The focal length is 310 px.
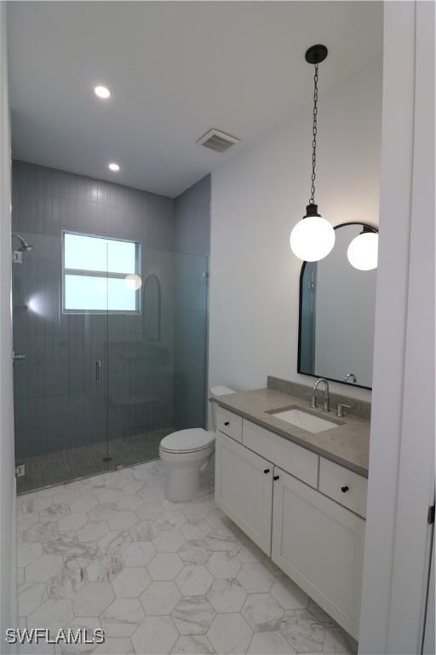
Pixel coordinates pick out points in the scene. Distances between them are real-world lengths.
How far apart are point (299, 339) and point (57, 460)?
2.44m

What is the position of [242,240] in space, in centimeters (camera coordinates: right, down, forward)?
(21, -74, 261)

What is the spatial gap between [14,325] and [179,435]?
5.52 feet

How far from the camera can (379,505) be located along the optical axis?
1001 mm

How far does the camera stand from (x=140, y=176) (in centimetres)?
306

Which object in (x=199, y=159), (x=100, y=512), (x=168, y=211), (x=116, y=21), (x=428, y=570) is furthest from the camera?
(x=168, y=211)

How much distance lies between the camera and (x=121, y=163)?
277 centimetres

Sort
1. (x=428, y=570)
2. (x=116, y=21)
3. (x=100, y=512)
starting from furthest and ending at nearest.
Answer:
(x=100, y=512) → (x=116, y=21) → (x=428, y=570)

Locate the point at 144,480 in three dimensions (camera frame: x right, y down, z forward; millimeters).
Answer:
(-620, 1287, 2568)

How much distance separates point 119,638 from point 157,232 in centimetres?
328

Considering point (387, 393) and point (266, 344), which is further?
point (266, 344)

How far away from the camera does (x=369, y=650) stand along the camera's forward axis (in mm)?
1051

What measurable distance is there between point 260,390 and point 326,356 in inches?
22.6

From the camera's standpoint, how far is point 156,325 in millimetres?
3123

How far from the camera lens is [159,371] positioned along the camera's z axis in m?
3.21

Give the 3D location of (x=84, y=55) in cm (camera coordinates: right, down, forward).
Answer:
(-71, -144, 162)

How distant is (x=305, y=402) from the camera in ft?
6.57

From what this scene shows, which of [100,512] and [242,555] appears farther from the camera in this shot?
[100,512]

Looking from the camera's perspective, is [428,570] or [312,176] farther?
[312,176]

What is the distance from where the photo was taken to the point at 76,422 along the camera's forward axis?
297 centimetres

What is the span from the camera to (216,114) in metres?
2.10

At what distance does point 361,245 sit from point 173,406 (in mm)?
2469

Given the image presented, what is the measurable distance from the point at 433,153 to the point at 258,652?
1913 mm
